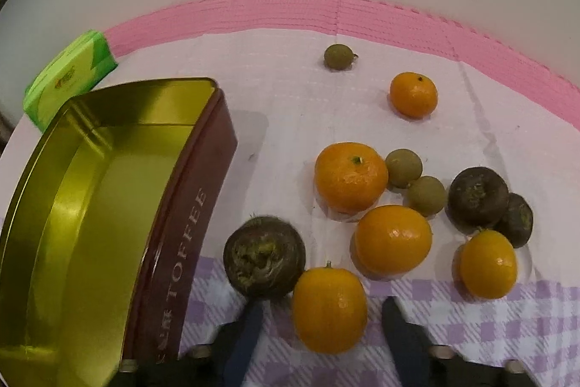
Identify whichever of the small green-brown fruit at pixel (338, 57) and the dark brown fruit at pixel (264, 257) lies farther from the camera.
The small green-brown fruit.

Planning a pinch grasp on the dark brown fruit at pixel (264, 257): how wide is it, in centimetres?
Close to 4.0 cm.

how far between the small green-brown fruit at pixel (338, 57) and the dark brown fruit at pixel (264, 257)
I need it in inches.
About 7.1 in apart.

